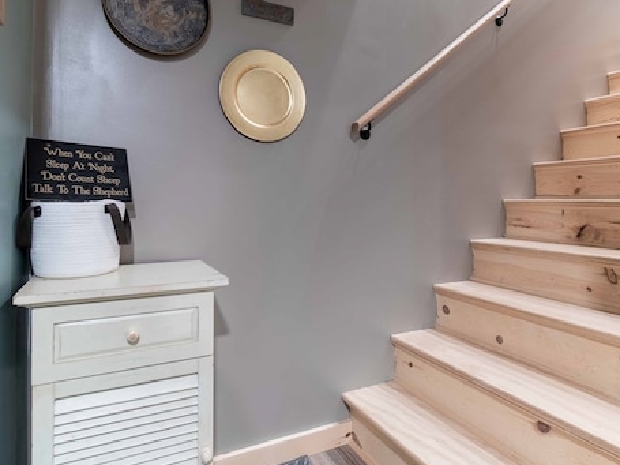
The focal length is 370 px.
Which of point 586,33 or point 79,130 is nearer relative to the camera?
point 79,130

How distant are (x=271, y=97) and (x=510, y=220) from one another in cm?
133

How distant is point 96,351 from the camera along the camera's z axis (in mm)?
854

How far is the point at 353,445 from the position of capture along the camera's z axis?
4.92ft

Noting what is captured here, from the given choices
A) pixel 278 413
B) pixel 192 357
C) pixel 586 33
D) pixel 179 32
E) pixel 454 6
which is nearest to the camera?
pixel 192 357

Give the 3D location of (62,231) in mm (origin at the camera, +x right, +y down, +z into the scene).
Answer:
(-603, -6, 913)

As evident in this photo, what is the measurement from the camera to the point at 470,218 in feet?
5.81

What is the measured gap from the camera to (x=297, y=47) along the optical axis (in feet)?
4.39

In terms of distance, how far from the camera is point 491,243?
5.53ft

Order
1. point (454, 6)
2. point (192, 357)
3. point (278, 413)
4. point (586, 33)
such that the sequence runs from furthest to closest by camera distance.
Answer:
point (586, 33) → point (454, 6) → point (278, 413) → point (192, 357)

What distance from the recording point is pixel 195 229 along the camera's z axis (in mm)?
1227

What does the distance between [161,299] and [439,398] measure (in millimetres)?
1051

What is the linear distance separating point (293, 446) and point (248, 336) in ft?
1.50

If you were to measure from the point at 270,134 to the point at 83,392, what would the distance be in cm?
90

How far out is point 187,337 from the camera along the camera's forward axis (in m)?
0.95

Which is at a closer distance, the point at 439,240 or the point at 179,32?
the point at 179,32

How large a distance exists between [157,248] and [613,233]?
1.69 meters

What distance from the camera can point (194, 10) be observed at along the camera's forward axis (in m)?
1.16

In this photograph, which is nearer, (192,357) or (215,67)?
(192,357)

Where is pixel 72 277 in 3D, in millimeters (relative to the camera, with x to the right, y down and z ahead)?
(-587, 108, 937)

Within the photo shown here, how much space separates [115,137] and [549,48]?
7.13ft

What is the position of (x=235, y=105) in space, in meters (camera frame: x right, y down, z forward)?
(-0.25, -0.43, 1.24)

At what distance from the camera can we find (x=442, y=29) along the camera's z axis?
5.34 feet
